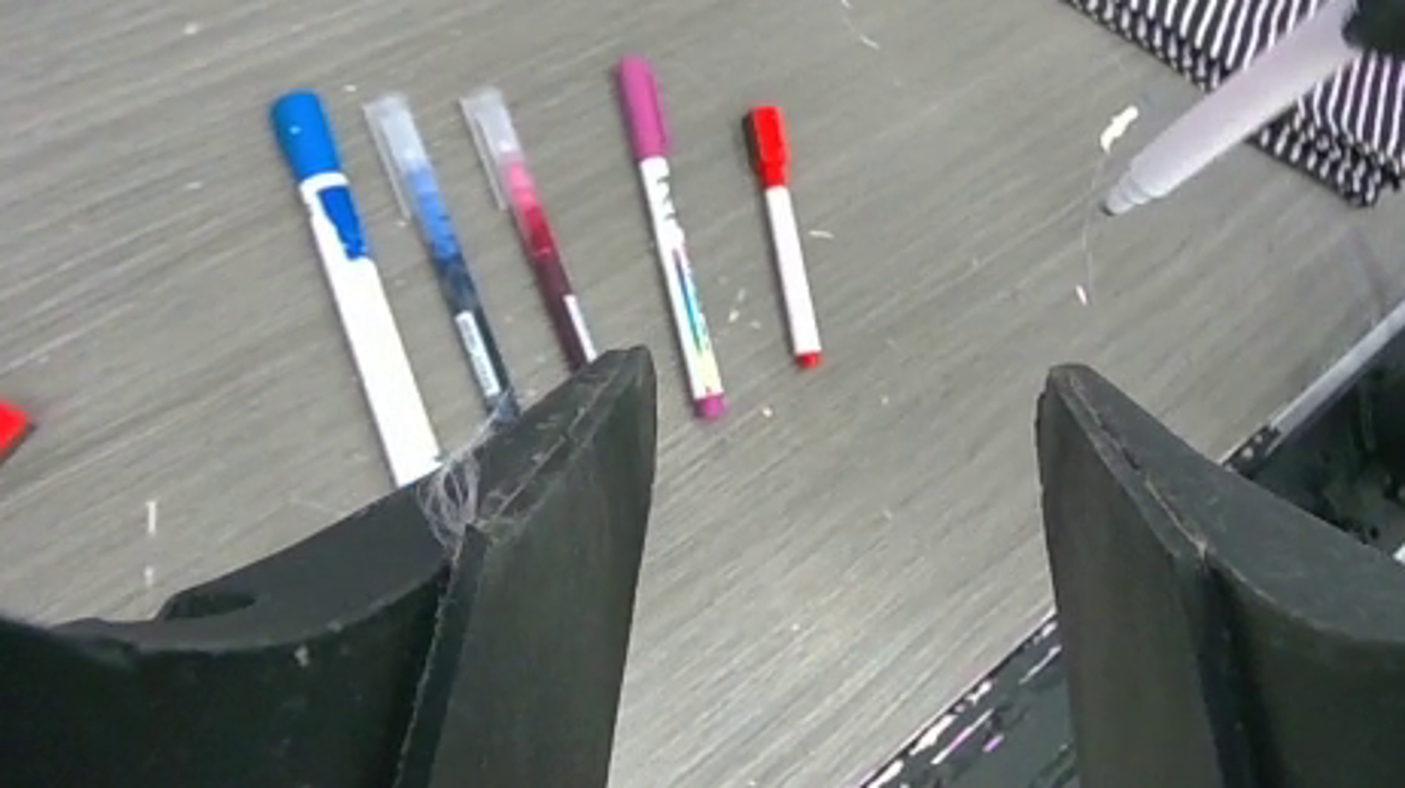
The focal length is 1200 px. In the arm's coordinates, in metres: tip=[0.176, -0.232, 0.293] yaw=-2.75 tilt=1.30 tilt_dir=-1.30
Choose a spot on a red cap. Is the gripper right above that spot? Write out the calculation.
Red cap: pixel (4, 424)
Going straight down, the gripper lands at: (486, 583)
Gap right in the picture: about -0.141 m
Gap up in the picture: about 0.034 m
Picture right, in the arm's axes = (cos(yaw), sin(yaw)) = (cos(-2.75), sin(-2.75)) = (-0.924, -0.382)
Picture up, in the arm's axes = (-sin(yaw), cos(yaw)) = (0.382, -0.924)
Move = gap right * picture right + gap up * picture up = -0.141 * (-0.924, -0.382) + 0.034 * (0.382, -0.924) = (0.143, 0.022) m
New position = tip + move = (0.176, -0.232) + (0.143, 0.022) = (0.319, -0.210) m
Length of the move = sqrt(0.143^2 + 0.022^2) = 0.145 m
Lined up (within 0.02 m)? 0.145 >= 0.02, so no
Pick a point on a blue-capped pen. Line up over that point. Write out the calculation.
Blue-capped pen: pixel (415, 184)
Going straight down, the gripper lands at: (486, 583)
Gap right in the picture: about -0.041 m
Gap up in the picture: about 0.131 m
Picture right, in the arm's axes = (cos(yaw), sin(yaw)) = (cos(-2.75), sin(-2.75)) = (-0.924, -0.382)
Picture up, in the arm's axes = (-sin(yaw), cos(yaw)) = (0.382, -0.924)
Move = gap right * picture right + gap up * picture up = -0.041 * (-0.924, -0.382) + 0.131 * (0.382, -0.924) = (0.088, -0.105) m
New position = tip + move = (0.176, -0.232) + (0.088, -0.105) = (0.264, -0.337) m
Length of the move = sqrt(0.088^2 + (-0.105)^2) = 0.137 m
Lined up to begin with (within 0.02 m)? 0.137 >= 0.02, so no
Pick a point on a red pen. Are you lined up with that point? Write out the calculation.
Red pen: pixel (767, 123)
Going straight down, the gripper lands at: (486, 583)
Gap right in the picture: about 0.084 m
Gap up in the picture: about 0.179 m
Picture right, in the arm's axes = (cos(yaw), sin(yaw)) = (cos(-2.75), sin(-2.75)) = (-0.924, -0.382)
Picture up, in the arm's axes = (-sin(yaw), cos(yaw)) = (0.382, -0.924)
Move = gap right * picture right + gap up * picture up = 0.084 * (-0.924, -0.382) + 0.179 * (0.382, -0.924) = (-0.009, -0.197) m
New position = tip + move = (0.176, -0.232) + (-0.009, -0.197) = (0.167, -0.429) m
Length of the move = sqrt((-0.009)^2 + (-0.197)^2) = 0.197 m
Lined up (within 0.02 m)? 0.197 >= 0.02, so no
